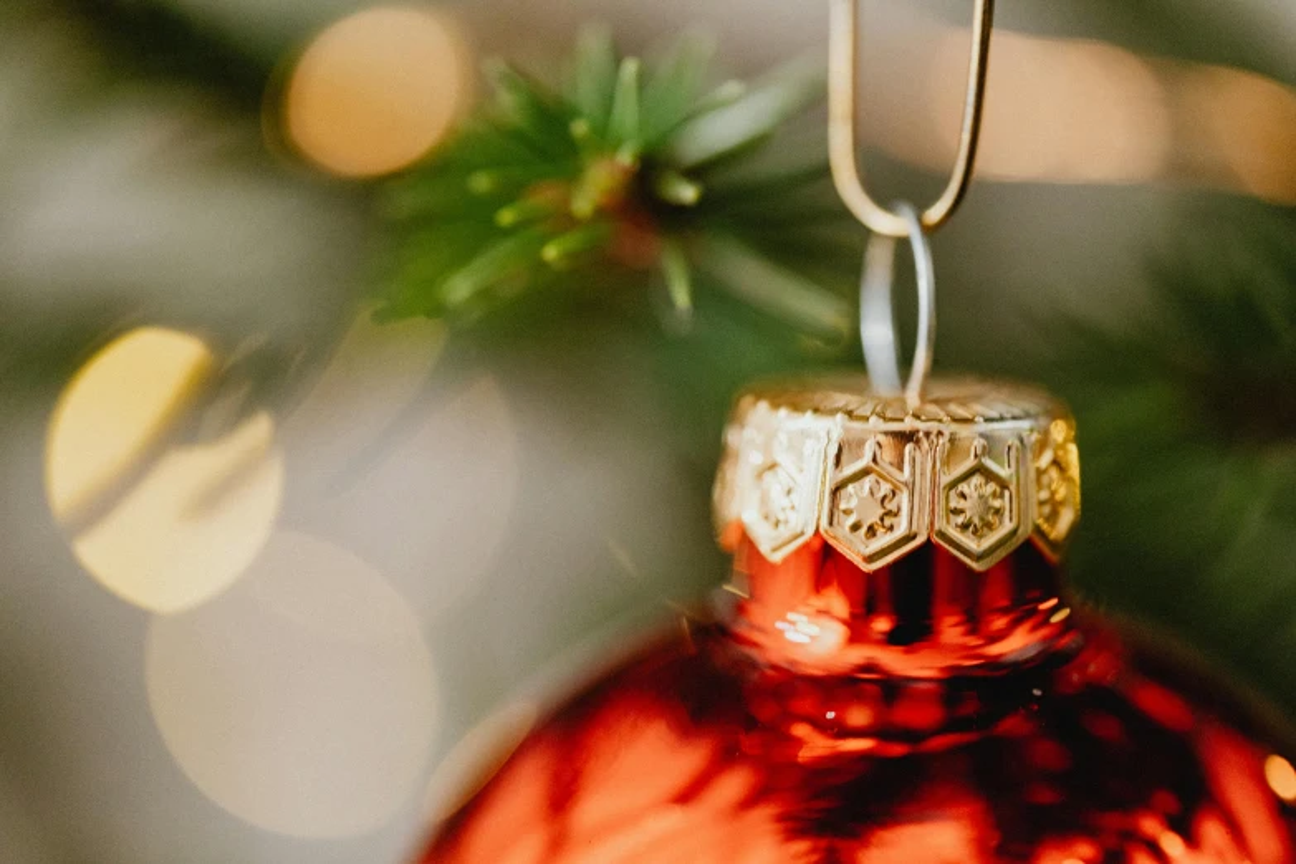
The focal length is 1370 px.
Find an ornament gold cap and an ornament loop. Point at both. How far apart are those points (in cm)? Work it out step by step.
Ornament gold cap: at (899, 469), depth ≈ 7.6 cm
Ornament loop: at (884, 315), depth ≈ 8.9 cm
Offset across the image ≈ 1.0 cm
Depth offset = 8.9 - 7.6 = 1.3 cm
Straight-line distance = √(offset across the image² + depth offset²) = √(1.0² + 1.3²) = 1.6 cm
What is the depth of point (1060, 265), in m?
0.125
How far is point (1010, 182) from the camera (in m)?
0.125
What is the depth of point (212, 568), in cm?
12.7
